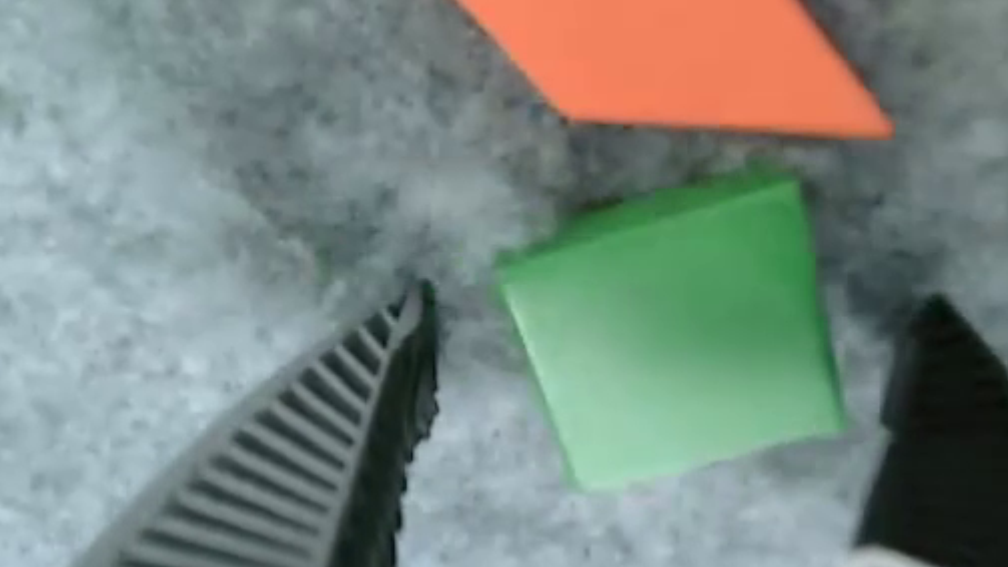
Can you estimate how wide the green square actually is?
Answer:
approx. 33 mm
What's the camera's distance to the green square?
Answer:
approx. 103 mm
